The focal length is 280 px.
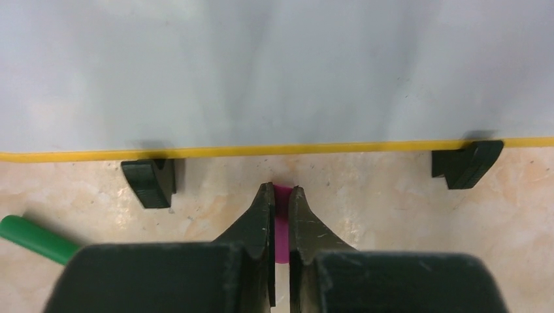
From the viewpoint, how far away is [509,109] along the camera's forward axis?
4.53 inches

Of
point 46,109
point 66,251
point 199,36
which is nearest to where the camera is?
point 199,36

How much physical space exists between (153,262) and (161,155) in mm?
104

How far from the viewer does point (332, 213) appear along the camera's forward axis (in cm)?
15.8

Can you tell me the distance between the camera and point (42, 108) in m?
0.110

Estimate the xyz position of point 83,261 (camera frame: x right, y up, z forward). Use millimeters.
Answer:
(-23, -12, 33)

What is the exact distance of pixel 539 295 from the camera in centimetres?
16.8

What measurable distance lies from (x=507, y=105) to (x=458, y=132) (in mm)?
20

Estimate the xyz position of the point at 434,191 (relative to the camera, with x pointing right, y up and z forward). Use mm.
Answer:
(87, -20, 159)

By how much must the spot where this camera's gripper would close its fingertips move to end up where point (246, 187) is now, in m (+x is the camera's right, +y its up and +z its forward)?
(-0.019, 0.002, 0.005)

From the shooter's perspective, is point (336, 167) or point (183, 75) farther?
point (336, 167)

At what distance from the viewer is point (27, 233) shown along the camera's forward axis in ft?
0.471

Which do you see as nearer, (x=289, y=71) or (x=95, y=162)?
(x=289, y=71)

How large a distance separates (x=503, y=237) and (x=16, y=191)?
0.900 ft

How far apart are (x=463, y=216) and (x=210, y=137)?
0.148 meters

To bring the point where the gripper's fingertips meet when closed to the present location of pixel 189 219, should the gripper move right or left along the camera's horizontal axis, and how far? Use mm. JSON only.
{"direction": "left", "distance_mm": 51}

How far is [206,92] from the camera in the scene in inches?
4.14

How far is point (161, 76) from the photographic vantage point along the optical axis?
0.101 m

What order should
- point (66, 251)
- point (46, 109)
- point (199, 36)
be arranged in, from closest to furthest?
point (199, 36)
point (46, 109)
point (66, 251)

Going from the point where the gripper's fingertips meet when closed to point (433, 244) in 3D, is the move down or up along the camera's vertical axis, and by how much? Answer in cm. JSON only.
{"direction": "down", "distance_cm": 3.2}

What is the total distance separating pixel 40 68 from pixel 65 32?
20 mm

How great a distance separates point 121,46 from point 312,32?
0.208 ft

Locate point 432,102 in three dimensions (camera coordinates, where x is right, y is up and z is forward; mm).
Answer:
(59, 21, 110)

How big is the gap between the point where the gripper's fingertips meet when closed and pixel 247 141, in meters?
0.039

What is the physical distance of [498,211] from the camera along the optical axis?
0.162m

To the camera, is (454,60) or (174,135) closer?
(454,60)

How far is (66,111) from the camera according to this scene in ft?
0.366
